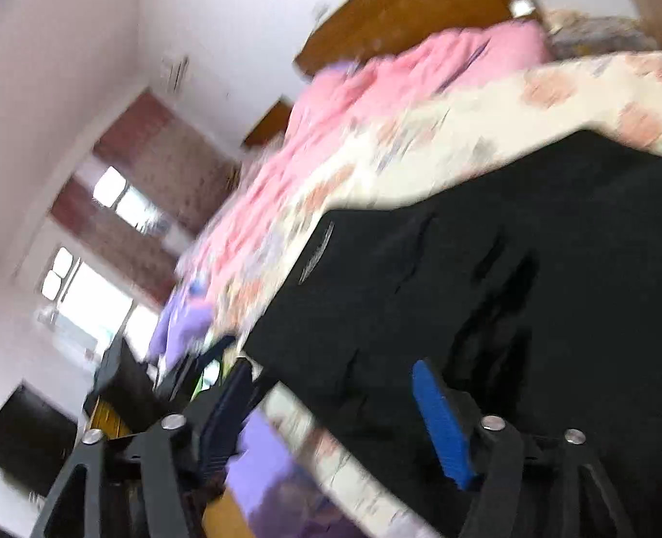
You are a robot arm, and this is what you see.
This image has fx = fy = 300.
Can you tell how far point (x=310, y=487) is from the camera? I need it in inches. 11.9 inches
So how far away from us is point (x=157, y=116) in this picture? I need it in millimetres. 3430 millimetres
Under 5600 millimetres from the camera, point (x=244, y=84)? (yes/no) yes
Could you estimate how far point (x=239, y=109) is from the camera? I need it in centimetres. 307.1 centimetres
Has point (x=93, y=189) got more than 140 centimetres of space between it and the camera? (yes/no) yes
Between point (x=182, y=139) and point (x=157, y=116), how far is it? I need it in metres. 0.577 metres
